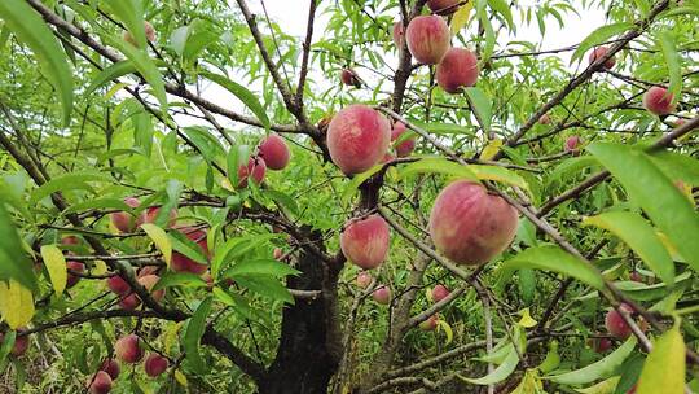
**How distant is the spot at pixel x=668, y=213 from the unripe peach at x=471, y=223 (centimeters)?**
~19.9 cm

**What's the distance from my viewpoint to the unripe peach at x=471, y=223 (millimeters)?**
~626 mm

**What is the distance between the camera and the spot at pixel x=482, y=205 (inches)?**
~24.4 in

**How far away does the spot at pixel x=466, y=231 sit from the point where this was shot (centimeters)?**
~63.0 cm

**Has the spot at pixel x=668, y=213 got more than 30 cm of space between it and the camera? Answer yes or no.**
Yes

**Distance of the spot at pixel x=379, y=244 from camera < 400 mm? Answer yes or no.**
No

